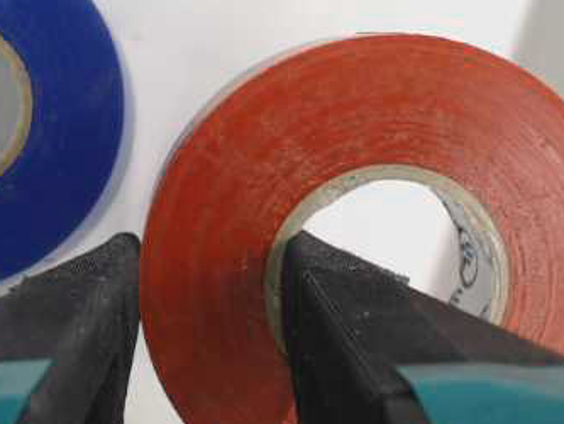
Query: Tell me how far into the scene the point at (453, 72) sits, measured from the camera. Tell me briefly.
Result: Approximately 154 mm.
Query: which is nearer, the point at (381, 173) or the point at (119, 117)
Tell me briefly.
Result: Closer: the point at (381, 173)
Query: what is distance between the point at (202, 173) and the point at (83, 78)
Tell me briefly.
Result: Around 73 mm.
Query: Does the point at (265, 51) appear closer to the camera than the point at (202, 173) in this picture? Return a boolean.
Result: False
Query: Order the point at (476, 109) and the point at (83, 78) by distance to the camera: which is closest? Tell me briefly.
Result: The point at (476, 109) is nearer.
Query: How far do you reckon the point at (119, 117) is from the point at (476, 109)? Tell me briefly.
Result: My estimate is 85 mm.
